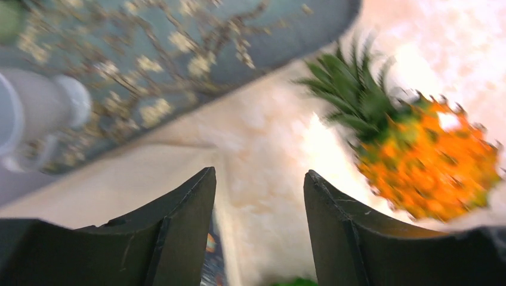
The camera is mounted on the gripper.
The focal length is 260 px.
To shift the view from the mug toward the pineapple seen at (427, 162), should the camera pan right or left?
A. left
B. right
B
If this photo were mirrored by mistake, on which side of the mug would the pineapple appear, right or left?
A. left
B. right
A
